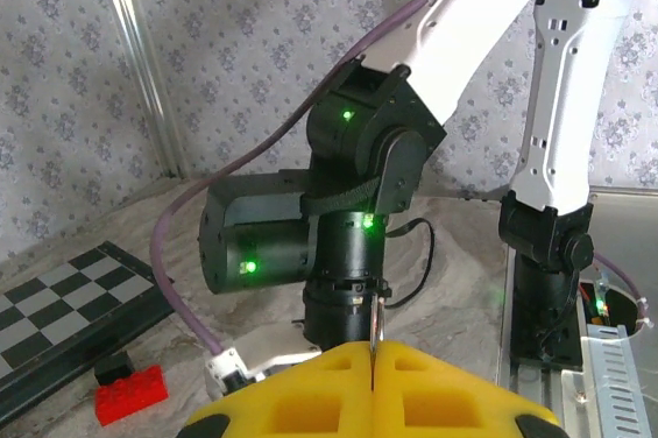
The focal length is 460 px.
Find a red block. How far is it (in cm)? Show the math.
Location: (138, 391)
Edges: (123, 379), (136, 411)
Apparent size = √((136 - 123)² + (411 - 379)²) = 35 px
True size ≈ 3.5 cm
Distance from the camera = focal length · true size / apparent size = 460 · 3.5 / 35 = 46.0 cm
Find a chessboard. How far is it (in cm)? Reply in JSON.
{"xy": [51, 325], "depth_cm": 51.7}
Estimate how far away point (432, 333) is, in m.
0.515
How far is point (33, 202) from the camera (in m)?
0.741
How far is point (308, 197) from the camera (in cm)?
27.6
